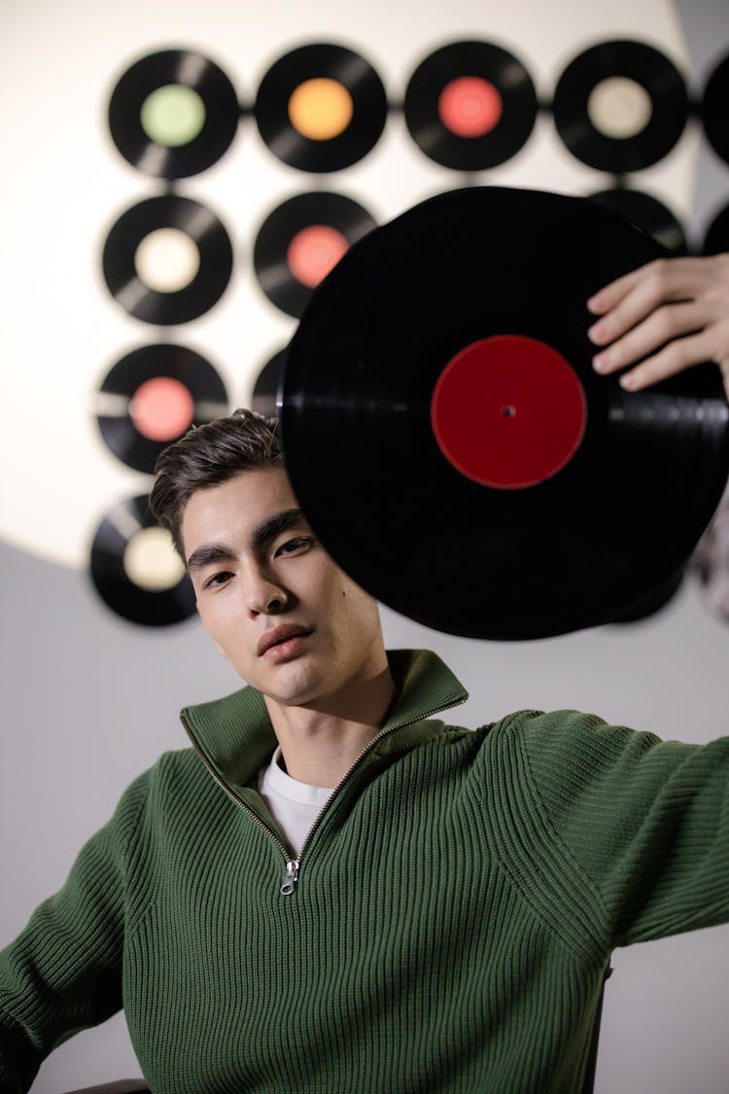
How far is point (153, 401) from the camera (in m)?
1.93
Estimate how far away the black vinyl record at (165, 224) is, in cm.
194.0
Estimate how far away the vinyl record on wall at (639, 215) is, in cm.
186.2
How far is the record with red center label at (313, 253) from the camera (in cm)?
190.2
